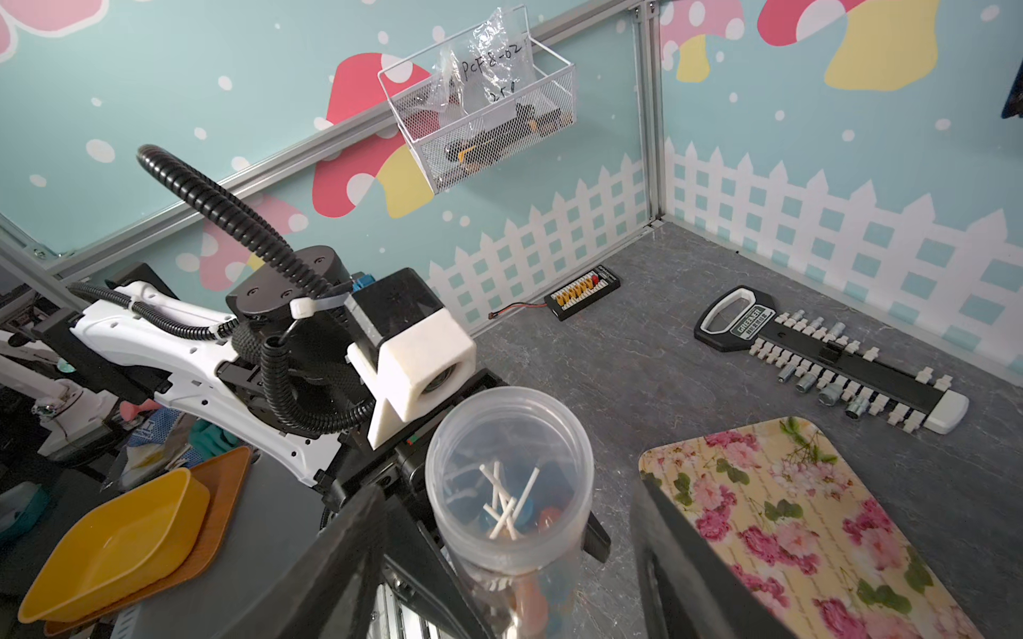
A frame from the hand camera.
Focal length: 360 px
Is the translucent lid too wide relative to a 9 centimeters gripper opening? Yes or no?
no
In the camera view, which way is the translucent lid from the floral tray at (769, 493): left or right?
left
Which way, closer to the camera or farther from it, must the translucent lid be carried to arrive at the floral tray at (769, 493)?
farther
